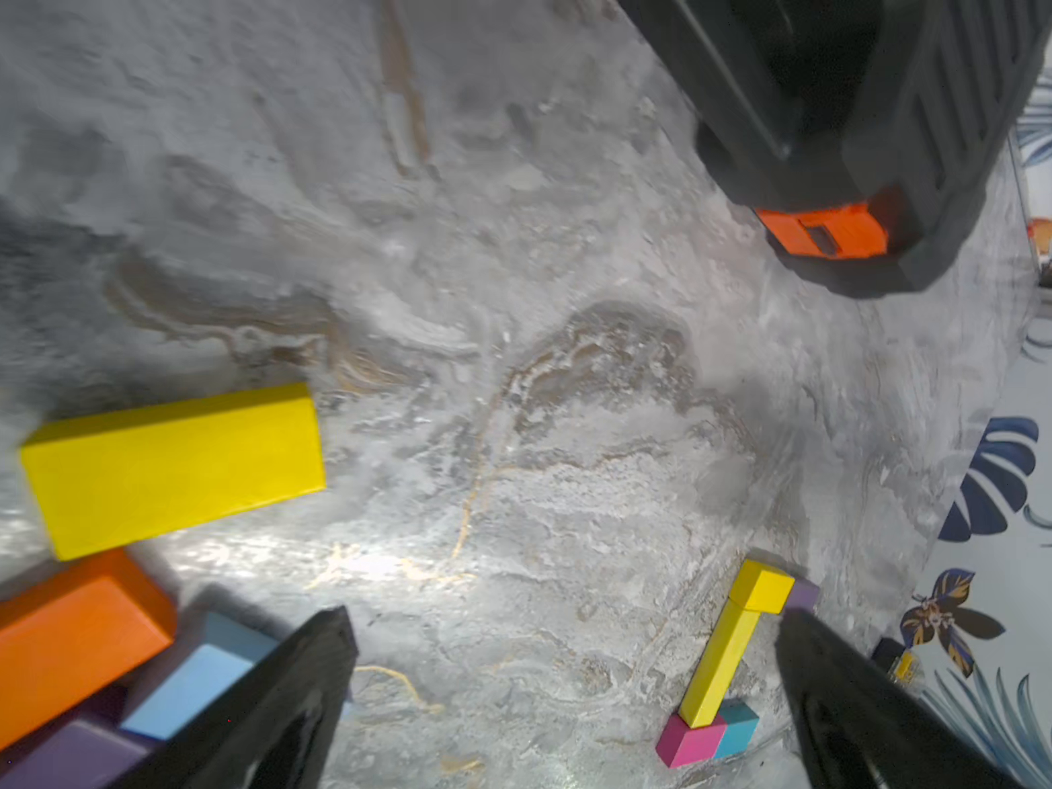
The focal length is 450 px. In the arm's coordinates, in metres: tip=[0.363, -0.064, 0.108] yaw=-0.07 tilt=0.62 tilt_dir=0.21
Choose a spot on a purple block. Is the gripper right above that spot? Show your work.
Purple block: at (74, 754)
Going straight down, the gripper lands at: (420, 458)
Offset right in the picture ≈ -0.103 m
Offset up in the picture ≈ -0.050 m
Picture right, in the arm's axes = (cos(yaw), sin(yaw)) = (cos(-0.07), sin(-0.07)) = (0.998, -0.070)
Picture up, in the arm's axes = (-sin(yaw), cos(yaw)) = (0.070, 0.998)
Move = offset right × picture right + offset up × picture up = -0.103 × (0.998, -0.070) + (-0.050) × (0.070, 0.998) = (-0.106, -0.043) m
Target = tip + move = (0.363, -0.064) + (-0.106, -0.043) = (0.257, -0.107) m
Length of the move = √((-0.106)² + (-0.043)²) = 0.114 m
Lined up (within 0.02 m)? 0.114 ≥ 0.02, so no
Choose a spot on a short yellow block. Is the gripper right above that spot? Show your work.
Short yellow block: at (760, 589)
Going straight down, the gripper lands at: (420, 458)
Offset right in the picture ≈ 0.228 m
Offset up in the picture ≈ -0.156 m
Picture right, in the arm's axes = (cos(yaw), sin(yaw)) = (cos(-0.07), sin(-0.07)) = (0.998, -0.070)
Picture up, in the arm's axes = (-sin(yaw), cos(yaw)) = (0.070, 0.998)
Move = offset right × picture right + offset up × picture up = 0.228 × (0.998, -0.070) + (-0.156) × (0.070, 0.998) = (0.217, -0.172) m
Target = tip + move = (0.363, -0.064) + (0.217, -0.172) = (0.580, -0.236) m
Length of the move = √(0.217² + (-0.172)²) = 0.277 m
Lined up (within 0.02 m)? 0.277 ≥ 0.02, so no
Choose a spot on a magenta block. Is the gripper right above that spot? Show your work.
Magenta block: at (684, 746)
Going straight down, the gripper lands at: (420, 458)
Offset right in the picture ≈ 0.162 m
Offset up in the picture ≈ -0.255 m
Picture right, in the arm's axes = (cos(yaw), sin(yaw)) = (cos(-0.07), sin(-0.07)) = (0.998, -0.070)
Picture up, in the arm's axes = (-sin(yaw), cos(yaw)) = (0.070, 0.998)
Move = offset right × picture right + offset up × picture up = 0.162 × (0.998, -0.070) + (-0.255) × (0.070, 0.998) = (0.144, -0.266) m
Target = tip + move = (0.363, -0.064) + (0.144, -0.266) = (0.507, -0.330) m
Length of the move = √(0.144² + (-0.266)²) = 0.302 m
Lined up (within 0.02 m)? 0.302 ≥ 0.02, so no
